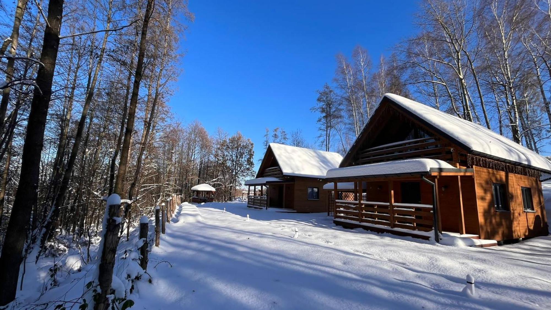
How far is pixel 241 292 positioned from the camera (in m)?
3.64

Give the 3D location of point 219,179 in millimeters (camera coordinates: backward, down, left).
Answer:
(-35875, 3665, 8327)

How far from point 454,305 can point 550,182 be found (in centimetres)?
2694

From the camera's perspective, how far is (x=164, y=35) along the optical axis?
995 centimetres

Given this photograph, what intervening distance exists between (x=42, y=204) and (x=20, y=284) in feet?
13.2

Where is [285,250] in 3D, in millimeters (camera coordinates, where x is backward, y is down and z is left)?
(-5660, 2217, -235)

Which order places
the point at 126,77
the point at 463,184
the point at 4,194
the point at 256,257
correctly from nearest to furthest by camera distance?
the point at 256,257, the point at 4,194, the point at 463,184, the point at 126,77

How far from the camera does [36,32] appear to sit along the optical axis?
24.1ft

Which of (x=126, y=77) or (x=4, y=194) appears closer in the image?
(x=4, y=194)

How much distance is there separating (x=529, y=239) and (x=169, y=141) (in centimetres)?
1985

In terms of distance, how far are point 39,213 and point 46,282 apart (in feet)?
11.4

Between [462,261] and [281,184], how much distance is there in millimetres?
14952

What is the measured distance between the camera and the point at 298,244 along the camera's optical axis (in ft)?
20.5

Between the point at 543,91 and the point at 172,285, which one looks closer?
the point at 172,285

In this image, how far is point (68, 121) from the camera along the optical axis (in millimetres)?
7582

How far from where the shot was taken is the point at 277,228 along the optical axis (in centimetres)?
885

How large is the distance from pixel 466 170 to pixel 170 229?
9983 mm

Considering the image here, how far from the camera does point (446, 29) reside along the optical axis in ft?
49.9

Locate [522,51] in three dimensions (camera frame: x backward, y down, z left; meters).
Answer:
(-15.34, -6.53, -15.59)

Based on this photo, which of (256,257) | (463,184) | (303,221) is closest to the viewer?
(256,257)

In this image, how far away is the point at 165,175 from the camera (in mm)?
18953

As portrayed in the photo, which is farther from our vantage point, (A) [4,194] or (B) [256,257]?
(A) [4,194]

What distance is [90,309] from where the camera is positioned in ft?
8.23
